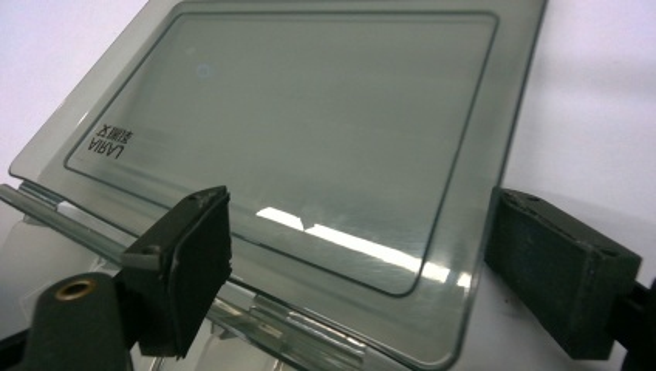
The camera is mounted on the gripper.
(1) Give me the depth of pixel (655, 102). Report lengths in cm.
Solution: ~9.8 cm
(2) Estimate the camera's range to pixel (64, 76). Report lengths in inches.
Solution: ~9.0 in
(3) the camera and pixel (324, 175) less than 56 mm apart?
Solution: no
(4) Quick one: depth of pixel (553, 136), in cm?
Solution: ~10.6 cm
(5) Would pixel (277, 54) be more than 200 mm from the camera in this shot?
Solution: no
